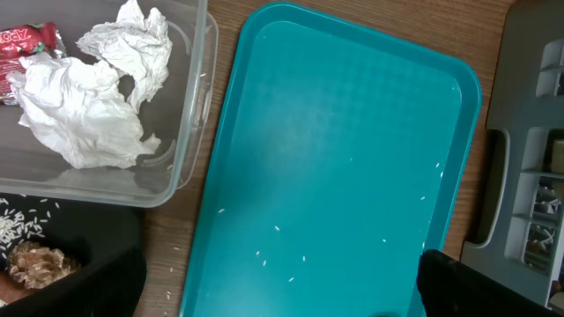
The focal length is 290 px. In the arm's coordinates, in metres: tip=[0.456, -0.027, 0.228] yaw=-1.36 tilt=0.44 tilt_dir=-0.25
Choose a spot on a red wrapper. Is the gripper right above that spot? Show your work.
Red wrapper: at (28, 40)
Going straight down, the gripper lands at: (239, 175)
Offset right in the image ≈ -0.182 m
Offset up in the image ≈ 0.124 m
Image right, in the arm's axes = (cos(yaw), sin(yaw)) = (cos(-1.36), sin(-1.36)) = (0.209, -0.978)
Image up, in the arm's axes = (-sin(yaw), cos(yaw)) = (0.978, 0.209)
Move = offset right · image right + offset up · image up = -0.182 · (0.209, -0.978) + 0.124 · (0.978, 0.209) = (0.083, 0.204) m
New position = tip + move = (0.456, -0.027) + (0.083, 0.204) = (0.539, 0.177) m
Length of the move = √(0.083² + 0.204²) = 0.220 m
Lined up (within 0.02 m)? 0.220 ≥ 0.02, so no
